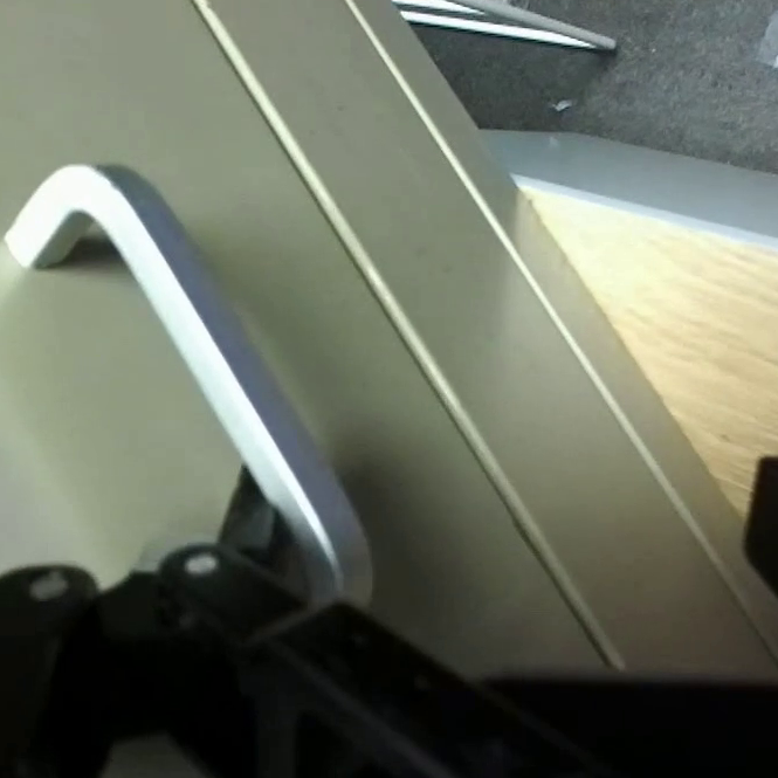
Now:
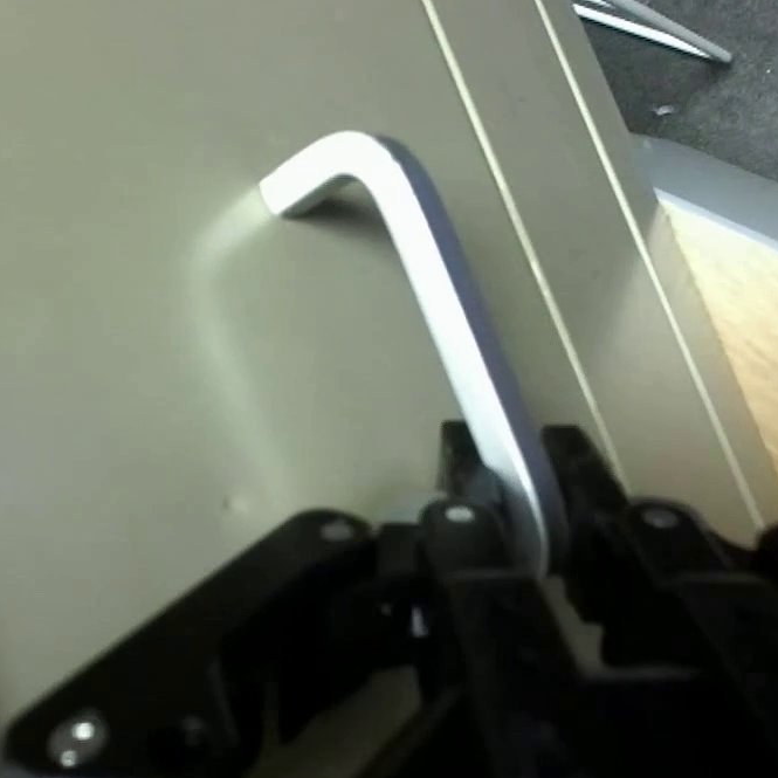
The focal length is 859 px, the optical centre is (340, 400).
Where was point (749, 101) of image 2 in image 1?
[642, 82]
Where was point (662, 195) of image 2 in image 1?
[521, 181]
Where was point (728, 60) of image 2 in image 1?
[613, 46]
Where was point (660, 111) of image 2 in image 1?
[559, 106]
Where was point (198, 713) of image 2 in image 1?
on the gripper
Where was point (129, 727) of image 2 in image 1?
on the gripper
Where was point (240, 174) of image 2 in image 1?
out of view
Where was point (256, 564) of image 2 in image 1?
on the gripper
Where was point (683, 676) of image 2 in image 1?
on the gripper
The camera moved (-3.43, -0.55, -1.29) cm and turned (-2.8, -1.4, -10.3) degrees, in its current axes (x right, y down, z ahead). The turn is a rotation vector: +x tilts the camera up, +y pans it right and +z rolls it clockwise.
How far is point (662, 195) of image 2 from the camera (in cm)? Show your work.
In image 1: (521, 181)
Lens distortion: small
Corrected for the turn = (521, 181) rotated by (2.8, 1.4, 10.3) degrees = (586, 173)
Shift in x = 586 - 662 = -76 px
Pixels from centre = 586 - 340 = 246 px
Depth = (focal length * move right - pixels from centre * move ahead) / shift = (859 * (-3.43) - 246 * (-1.29)) / (-76) = (-2946.37 - (-317.34)) / (-76) = -2629.03 / (-76) = 34.6 cm
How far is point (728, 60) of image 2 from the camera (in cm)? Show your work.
In image 1: (613, 46)
Lens distortion: small
Corrected for the turn = (613, 46) rotated by (2.8, 1.4, 10.3) degrees = (707, 51)
Shift in x = 707 - 728 = -21 px
Pixels from centre = 707 - 340 = 367 px
Depth = (focal length * move right - pixels from centre * move ahead) / shift = (859 * (-3.43) - 367 * (-1.29)) / (-21) = (-2946.37 - (-473.43)) / (-21) = -2472.94 / (-21) = 117.8 cm
